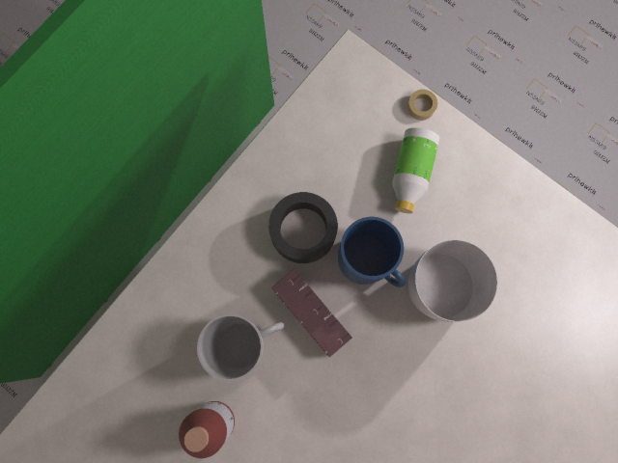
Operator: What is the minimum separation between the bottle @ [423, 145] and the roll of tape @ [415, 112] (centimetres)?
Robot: 3.7 centimeters
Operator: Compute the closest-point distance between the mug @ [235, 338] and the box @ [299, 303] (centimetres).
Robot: 2.3 centimeters
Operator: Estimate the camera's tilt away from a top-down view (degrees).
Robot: 10°
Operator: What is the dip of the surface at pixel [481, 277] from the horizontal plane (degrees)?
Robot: 85°
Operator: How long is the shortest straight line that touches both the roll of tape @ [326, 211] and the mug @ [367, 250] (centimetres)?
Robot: 1.0 centimeters
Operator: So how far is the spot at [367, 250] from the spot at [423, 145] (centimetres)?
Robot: 19.3 centimeters
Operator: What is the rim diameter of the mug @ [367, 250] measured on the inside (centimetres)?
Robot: 8.3 centimeters
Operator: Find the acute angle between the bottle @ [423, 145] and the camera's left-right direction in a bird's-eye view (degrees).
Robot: 75°
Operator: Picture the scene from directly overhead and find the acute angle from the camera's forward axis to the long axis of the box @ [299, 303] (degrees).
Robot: 43°
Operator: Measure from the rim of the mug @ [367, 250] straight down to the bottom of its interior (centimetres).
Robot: 11.6 centimeters
